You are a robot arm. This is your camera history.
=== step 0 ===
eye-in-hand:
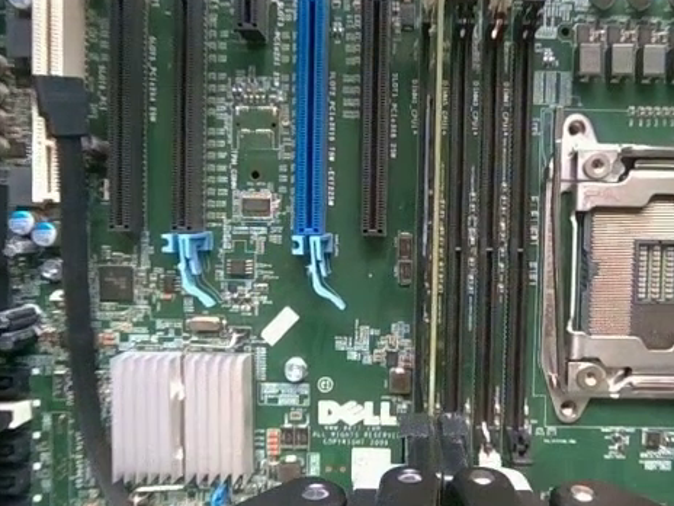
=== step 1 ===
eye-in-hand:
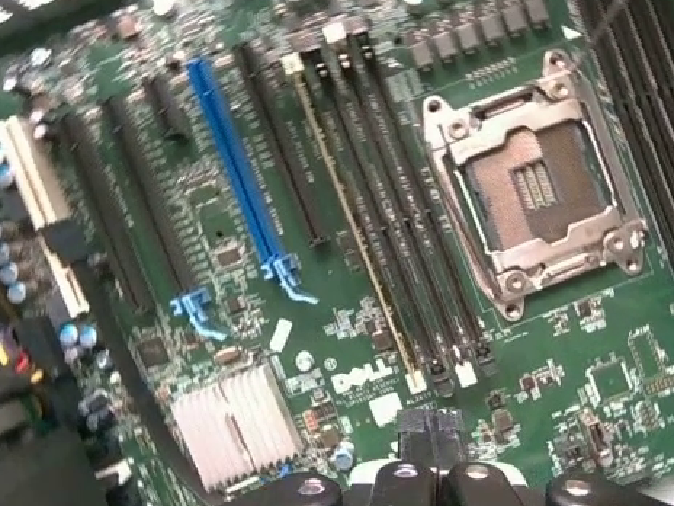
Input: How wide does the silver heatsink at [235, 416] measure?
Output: 45 millimeters
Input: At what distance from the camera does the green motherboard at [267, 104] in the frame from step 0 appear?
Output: 192 millimeters
